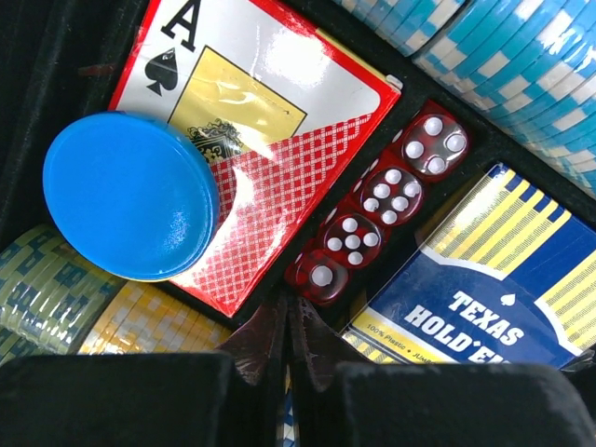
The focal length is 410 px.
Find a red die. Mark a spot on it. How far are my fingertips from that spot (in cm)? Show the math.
Where the fingertips would meet: at (288, 300), depth ≈ 14.8 cm
Red die: at (353, 235), depth ≈ 12.0 cm
Ahead = object depth - fingertip depth = 12.0 - 14.8 = -2.8 cm
Right of the fingertips ≈ 2.0 cm
Down from the fingertips ≈ -2.4 cm
Distance = sqrt(ahead^2 + right^2 + down^2) = sqrt((-2.8)^2 + 2.0^2 + (-2.4)^2) = 4.2 cm
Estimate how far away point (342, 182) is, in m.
0.117
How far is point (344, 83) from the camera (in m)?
0.102
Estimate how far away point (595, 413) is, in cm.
12.4
